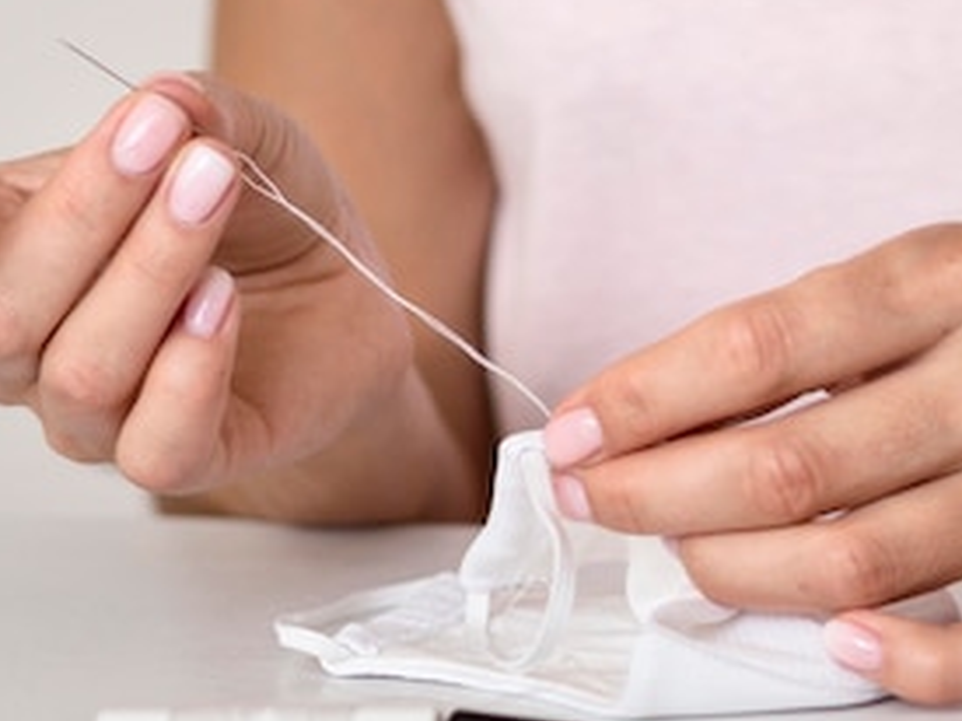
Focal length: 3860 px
the elastic ear loop seen at (554, 582) camera depth: 909 mm
